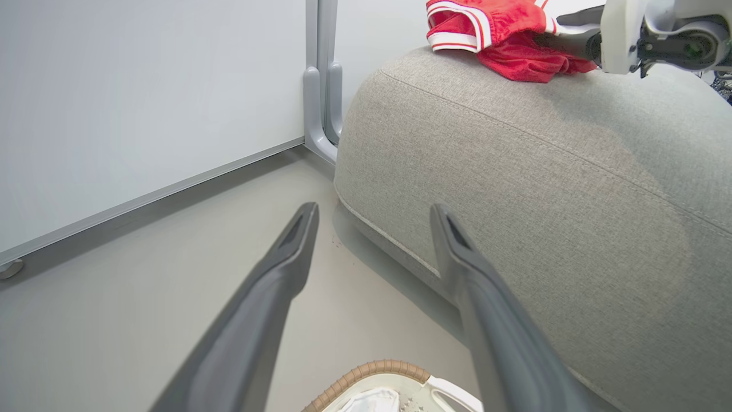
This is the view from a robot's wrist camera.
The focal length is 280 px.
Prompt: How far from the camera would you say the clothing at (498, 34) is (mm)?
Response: 314

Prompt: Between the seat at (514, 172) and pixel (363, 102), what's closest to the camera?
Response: seat at (514, 172)

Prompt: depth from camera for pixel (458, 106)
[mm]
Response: 308

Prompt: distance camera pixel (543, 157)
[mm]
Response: 266

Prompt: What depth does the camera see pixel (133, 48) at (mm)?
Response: 354

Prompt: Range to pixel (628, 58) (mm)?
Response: 240

